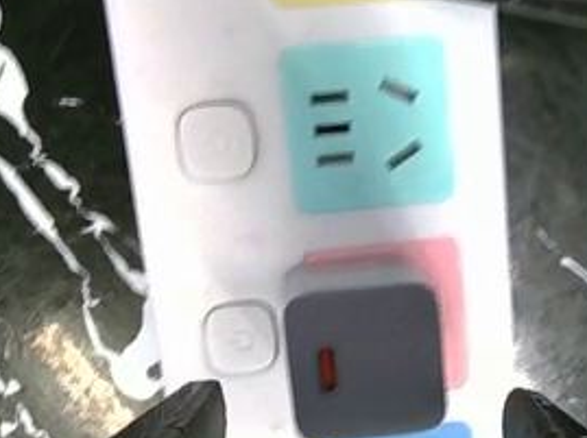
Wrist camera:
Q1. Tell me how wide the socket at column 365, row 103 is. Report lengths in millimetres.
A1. 33

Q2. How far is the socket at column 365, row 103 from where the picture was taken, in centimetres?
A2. 17.5

